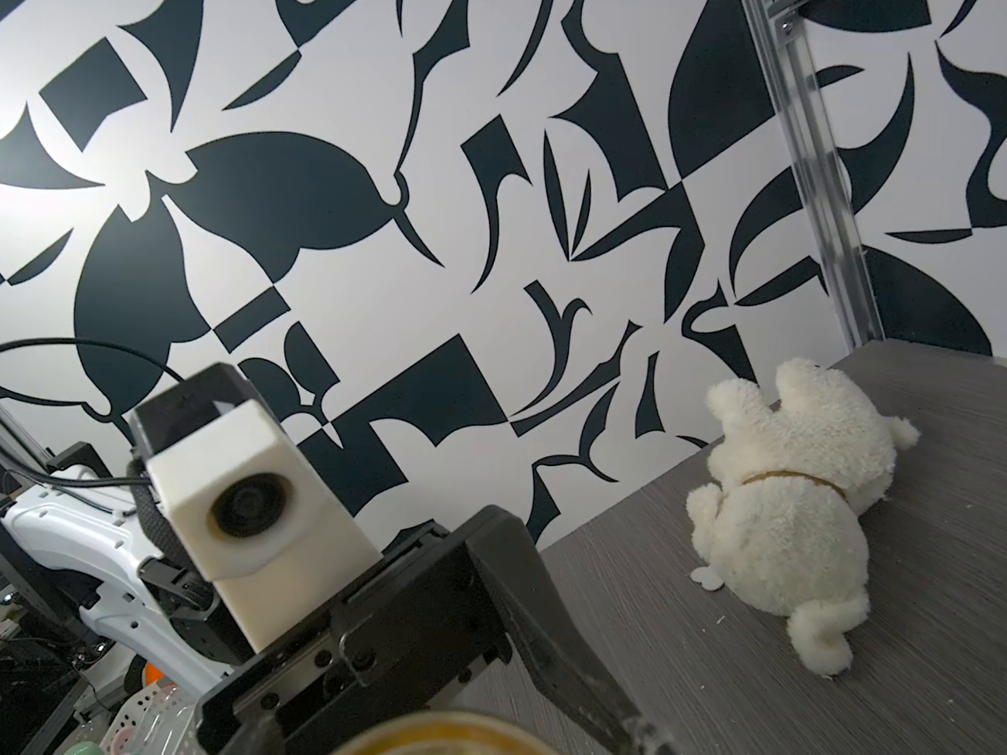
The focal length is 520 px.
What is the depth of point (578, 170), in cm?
63.3
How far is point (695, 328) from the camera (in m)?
0.71
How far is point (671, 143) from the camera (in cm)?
63.3
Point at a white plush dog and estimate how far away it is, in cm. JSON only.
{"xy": [801, 462], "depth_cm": 44.9}
